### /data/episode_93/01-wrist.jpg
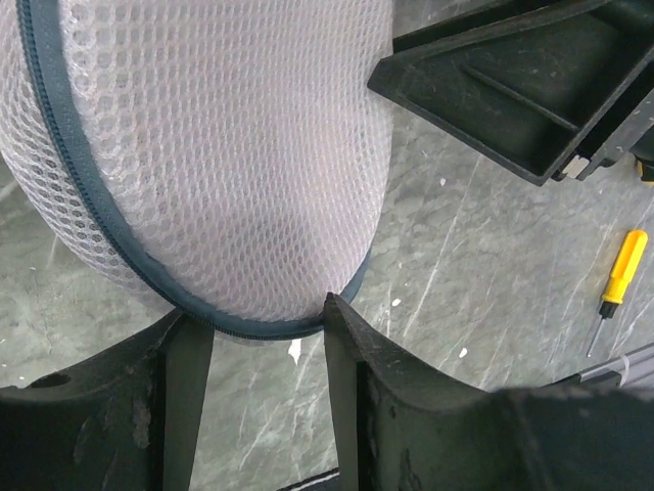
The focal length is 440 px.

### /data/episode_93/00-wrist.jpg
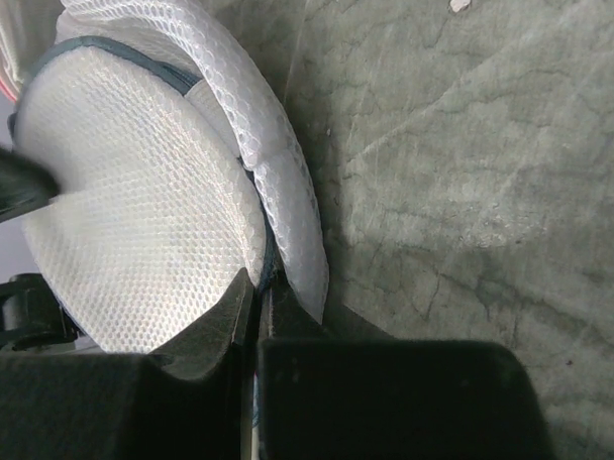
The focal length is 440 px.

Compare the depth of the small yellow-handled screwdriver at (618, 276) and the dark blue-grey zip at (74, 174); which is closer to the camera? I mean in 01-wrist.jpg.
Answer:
the dark blue-grey zip
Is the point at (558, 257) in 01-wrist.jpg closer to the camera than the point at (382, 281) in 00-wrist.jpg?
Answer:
no
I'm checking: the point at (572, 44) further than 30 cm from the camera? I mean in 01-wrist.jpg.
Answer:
no
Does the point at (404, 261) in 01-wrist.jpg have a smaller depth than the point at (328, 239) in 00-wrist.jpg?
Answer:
no
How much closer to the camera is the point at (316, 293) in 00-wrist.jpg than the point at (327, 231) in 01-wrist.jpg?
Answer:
4 cm
